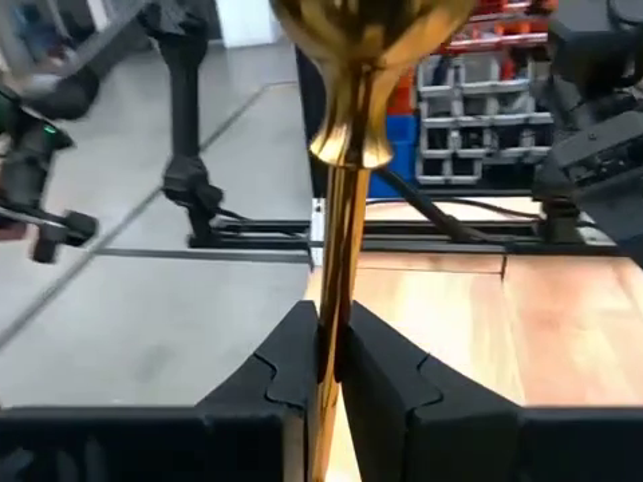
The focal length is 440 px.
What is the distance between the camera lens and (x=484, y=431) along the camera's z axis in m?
0.041

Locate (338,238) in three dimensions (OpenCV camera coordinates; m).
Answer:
(0.003, 0.000, 0.085)

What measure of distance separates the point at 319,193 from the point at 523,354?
0.366m

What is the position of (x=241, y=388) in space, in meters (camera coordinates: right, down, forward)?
(-0.012, 0.021, 0.062)

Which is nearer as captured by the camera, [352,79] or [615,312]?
[352,79]

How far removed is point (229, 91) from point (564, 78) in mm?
4710

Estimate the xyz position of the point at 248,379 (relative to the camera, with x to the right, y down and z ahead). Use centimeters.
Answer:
(-1.1, 2.1, 6.4)

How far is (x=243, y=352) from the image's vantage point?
167.1 cm

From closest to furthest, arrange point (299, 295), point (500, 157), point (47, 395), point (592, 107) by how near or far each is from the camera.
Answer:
point (592, 107) → point (47, 395) → point (299, 295) → point (500, 157)

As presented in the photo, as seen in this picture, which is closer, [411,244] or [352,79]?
[352,79]

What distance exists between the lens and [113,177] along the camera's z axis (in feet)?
10.562

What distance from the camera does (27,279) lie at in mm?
2203

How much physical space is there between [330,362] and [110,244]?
2.678 m

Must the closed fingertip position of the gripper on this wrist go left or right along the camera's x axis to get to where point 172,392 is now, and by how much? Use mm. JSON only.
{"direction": "left", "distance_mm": 545}

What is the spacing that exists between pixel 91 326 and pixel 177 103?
152.8cm

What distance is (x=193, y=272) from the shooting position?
84.02 inches

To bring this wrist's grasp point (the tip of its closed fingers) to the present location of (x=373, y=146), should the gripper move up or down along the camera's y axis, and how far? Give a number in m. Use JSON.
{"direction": "up", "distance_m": 0.036}

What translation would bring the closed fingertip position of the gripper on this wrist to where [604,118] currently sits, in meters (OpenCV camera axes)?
(0.225, -0.117, 0.257)

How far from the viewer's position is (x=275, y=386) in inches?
2.47

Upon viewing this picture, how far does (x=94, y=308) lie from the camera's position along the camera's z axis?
1960 mm

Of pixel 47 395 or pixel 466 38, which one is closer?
pixel 47 395

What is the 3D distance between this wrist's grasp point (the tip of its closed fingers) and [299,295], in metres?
1.848

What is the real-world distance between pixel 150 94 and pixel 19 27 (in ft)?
5.167

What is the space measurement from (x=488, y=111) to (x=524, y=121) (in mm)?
164

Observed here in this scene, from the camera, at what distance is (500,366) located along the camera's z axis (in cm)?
36.7

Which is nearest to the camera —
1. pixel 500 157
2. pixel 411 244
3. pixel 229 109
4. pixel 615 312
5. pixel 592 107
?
pixel 592 107

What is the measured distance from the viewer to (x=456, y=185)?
7.553 feet
